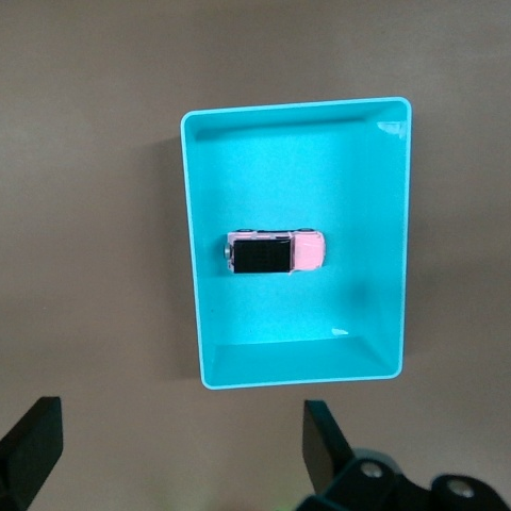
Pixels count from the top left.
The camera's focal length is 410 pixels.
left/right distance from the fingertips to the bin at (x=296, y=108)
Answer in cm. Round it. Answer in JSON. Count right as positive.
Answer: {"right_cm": 10}
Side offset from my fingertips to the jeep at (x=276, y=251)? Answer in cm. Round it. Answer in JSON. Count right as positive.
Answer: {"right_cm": 9}
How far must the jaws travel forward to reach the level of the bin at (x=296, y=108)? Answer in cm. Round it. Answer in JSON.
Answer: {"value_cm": 29}
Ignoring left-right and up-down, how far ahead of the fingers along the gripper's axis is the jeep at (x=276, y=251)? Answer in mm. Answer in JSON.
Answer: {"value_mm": 356}
